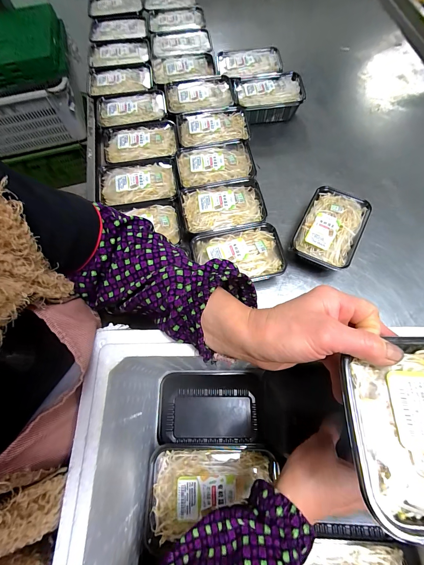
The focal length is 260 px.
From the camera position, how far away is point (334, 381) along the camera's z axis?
0.225 m

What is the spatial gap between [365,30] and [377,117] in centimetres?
48.3

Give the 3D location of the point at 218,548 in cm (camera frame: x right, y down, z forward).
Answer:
(0.6, 24.4, 24.1)

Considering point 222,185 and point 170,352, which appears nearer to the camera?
point 170,352

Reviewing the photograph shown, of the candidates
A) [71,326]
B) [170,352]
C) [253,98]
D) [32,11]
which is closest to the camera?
[71,326]

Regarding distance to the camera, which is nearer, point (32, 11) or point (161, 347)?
point (161, 347)

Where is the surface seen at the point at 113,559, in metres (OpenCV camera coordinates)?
(-0.101, 0.286, 0.271)

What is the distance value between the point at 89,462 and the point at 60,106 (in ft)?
4.716

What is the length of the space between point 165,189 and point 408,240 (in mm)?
570

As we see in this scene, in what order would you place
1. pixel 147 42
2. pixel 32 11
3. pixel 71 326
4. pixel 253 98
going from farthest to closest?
pixel 32 11, pixel 147 42, pixel 253 98, pixel 71 326

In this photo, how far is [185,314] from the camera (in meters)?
0.246

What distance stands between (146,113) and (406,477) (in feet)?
2.650

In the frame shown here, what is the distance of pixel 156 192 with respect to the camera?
59.8 cm

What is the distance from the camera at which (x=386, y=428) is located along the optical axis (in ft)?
0.605

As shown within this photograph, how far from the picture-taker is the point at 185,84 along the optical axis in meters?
0.722

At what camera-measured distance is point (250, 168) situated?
617 mm

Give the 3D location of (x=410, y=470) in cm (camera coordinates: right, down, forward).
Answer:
(12.9, 12.2, 17.1)

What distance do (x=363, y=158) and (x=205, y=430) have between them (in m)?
0.733

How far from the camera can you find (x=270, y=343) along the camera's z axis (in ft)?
0.670

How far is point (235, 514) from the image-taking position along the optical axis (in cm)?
24.2

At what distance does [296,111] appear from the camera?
71.1 centimetres

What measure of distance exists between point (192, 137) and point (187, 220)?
0.239m
